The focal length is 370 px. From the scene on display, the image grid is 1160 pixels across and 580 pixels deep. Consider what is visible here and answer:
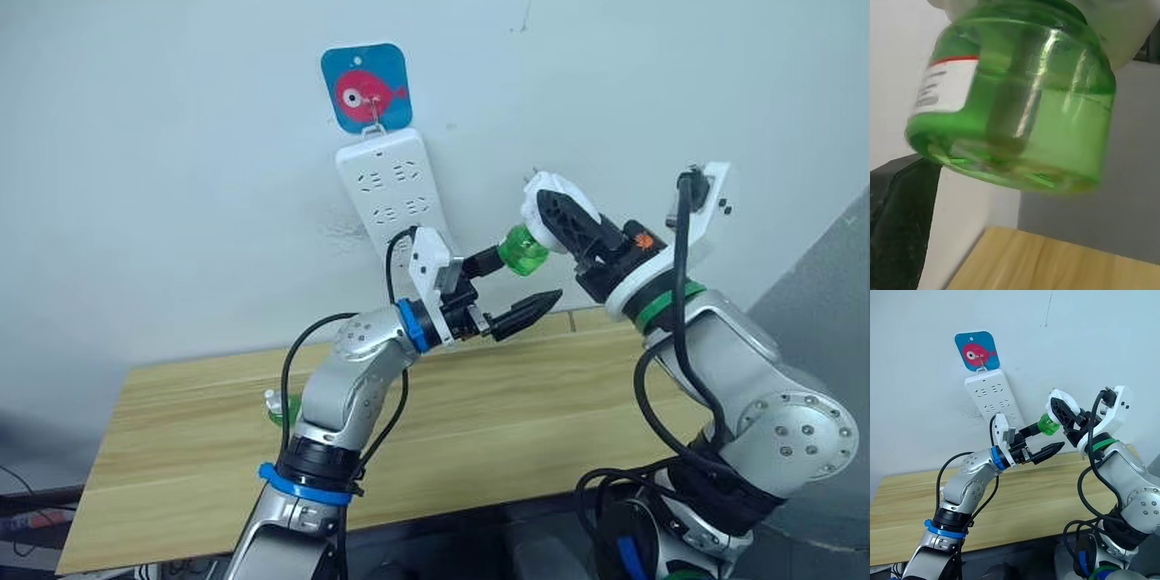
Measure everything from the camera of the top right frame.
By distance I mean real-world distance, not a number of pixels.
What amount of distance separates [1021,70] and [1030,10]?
0.013 meters

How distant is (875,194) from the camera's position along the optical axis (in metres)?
0.072

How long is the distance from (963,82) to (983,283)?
15.97 inches

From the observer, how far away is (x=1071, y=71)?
7.3 cm

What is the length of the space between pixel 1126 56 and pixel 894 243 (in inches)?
2.79

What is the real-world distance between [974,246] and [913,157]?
44.0cm

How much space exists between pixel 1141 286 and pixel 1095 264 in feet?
0.199

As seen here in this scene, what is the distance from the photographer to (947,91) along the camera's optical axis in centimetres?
7.4

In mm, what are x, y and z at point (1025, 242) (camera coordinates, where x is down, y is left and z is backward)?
(132, -14, -515)

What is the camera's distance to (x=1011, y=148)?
0.071 metres

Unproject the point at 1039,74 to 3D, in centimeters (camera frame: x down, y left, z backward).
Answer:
(-1.4, -0.5, -7.2)

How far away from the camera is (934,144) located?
0.076 meters

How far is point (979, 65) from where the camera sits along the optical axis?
7.3cm

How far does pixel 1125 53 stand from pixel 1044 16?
0.099 ft

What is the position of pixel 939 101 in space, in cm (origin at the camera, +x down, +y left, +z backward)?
(-0.8, 1.4, -7.3)

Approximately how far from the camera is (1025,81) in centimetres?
7.2

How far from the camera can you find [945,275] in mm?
449

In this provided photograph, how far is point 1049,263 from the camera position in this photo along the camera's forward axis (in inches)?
18.76
